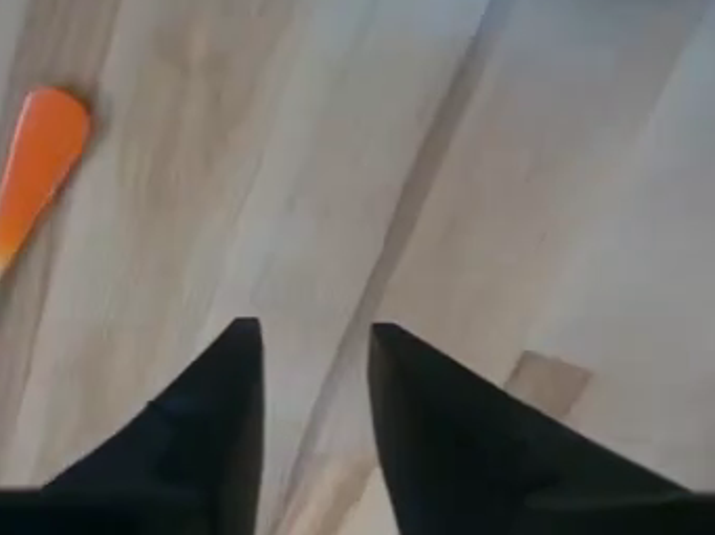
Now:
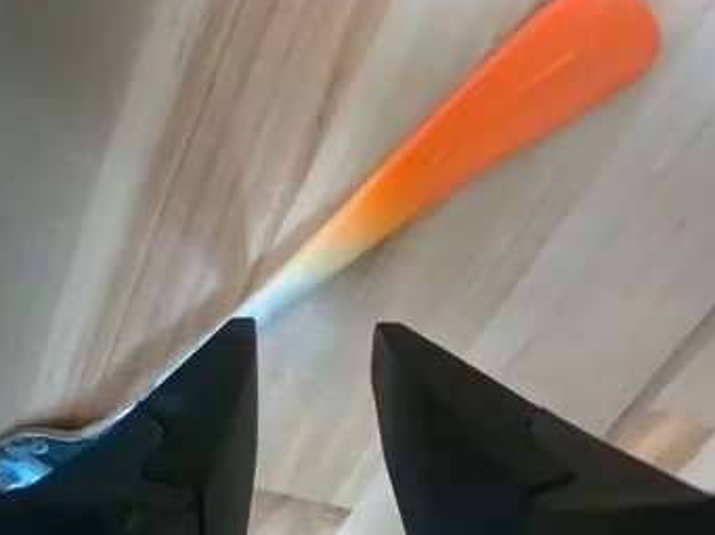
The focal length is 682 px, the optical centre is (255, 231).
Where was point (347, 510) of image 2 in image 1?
hidden
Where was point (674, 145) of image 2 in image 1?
[255, 276]
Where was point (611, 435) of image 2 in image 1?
[295, 472]
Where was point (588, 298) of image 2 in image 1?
hidden
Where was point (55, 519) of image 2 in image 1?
on the gripper
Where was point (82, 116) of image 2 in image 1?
out of view
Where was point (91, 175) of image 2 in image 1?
out of view
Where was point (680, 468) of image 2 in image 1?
[357, 501]
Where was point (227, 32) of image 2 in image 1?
out of view
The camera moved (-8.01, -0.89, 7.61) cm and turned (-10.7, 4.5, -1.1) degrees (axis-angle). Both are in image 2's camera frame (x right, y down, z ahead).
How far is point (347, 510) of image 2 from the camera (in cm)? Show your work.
Same point in image 1: hidden, so can't triangulate
Estimated depth ≈ 15.1 cm
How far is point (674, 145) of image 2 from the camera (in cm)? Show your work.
Same point in image 1: (255, 276)
Lens distortion: small
With the camera's turn undone = (255, 276) rotated by (10.7, -4.5, 1.1) degrees = (201, 148)
Shift in x = 201 - 674 = -473 px
Pixels from centre = 201 - 255 = -54 px
Depth = (focal length · move right - pixels from centre · move ahead) / shift = (682 · (-8.01) - (-54) · 7.61) / (-473) = (-5462.82 - (-410.94)) / (-473) = -5051.88 / (-473) = 10.7 cm
